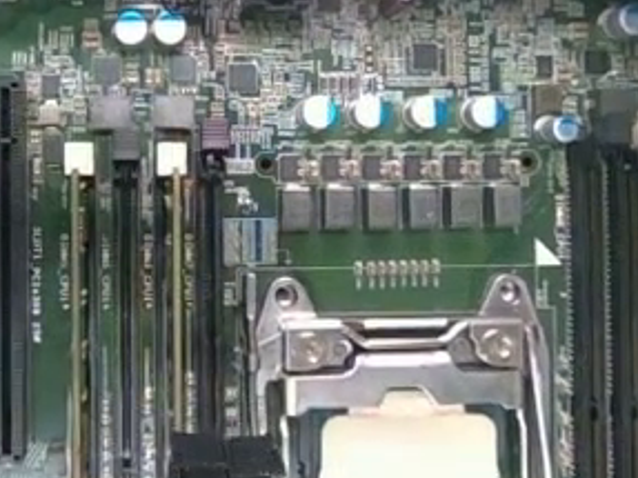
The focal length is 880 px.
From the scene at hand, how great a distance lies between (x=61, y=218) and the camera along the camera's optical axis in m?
0.208

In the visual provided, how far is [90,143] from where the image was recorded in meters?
0.191

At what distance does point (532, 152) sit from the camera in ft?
0.759

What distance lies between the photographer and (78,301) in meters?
0.208

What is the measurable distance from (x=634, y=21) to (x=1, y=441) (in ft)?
0.606

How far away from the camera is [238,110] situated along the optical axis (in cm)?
21.5

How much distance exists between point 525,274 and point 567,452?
46 mm

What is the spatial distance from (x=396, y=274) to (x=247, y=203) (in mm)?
41

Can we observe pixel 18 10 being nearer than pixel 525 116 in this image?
Yes

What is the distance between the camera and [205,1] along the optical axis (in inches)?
8.33

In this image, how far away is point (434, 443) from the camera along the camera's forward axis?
22.5 centimetres

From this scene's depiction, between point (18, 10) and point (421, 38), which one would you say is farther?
point (421, 38)

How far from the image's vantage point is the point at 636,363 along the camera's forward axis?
9.37 inches

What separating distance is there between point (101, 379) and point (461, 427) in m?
0.087

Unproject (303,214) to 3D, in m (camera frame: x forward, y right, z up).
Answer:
(0.217, -0.004, 0.006)

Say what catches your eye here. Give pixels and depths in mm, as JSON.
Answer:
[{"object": "processor socket", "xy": [405, 425], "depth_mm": 223}]

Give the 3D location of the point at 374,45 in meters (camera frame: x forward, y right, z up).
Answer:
(0.221, 0.014, 0.048)
